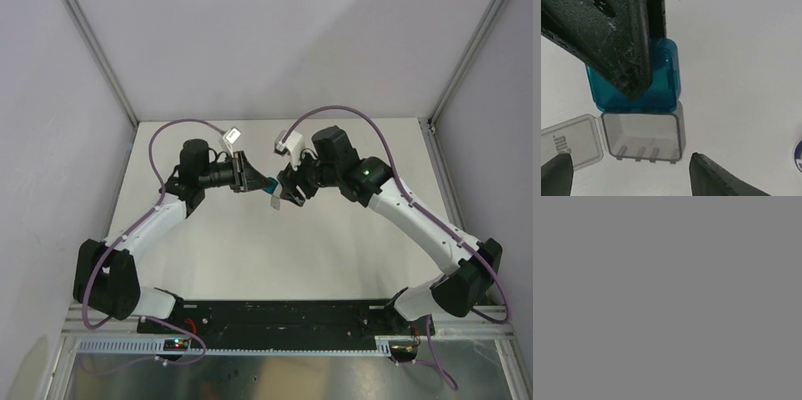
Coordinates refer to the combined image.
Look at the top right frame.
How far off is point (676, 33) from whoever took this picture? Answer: ~405 millimeters.
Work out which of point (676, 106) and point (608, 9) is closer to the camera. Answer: Point (608, 9).
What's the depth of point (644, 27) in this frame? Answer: ~121 millimeters.
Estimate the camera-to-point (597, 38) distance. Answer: ~123 millimeters.
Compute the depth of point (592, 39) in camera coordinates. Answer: ~123 millimeters.
